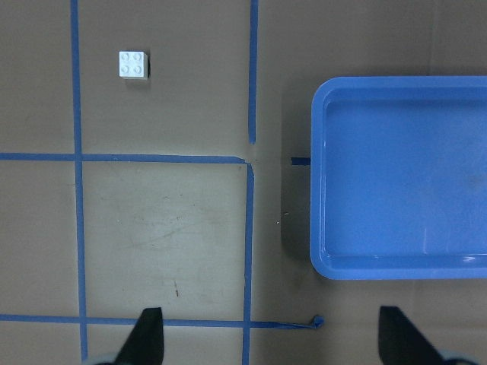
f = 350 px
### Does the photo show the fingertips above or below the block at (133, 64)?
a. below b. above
a.

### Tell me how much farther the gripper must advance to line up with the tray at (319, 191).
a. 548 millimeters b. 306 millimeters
b.

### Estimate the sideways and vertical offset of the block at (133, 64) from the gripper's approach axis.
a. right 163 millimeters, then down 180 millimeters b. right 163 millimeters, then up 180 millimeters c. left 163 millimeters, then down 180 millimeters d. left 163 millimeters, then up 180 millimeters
d.

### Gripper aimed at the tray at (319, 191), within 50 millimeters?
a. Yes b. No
b.

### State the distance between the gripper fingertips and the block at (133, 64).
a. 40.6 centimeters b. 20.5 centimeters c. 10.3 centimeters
a.

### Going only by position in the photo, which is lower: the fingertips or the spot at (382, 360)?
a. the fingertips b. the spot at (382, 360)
b.

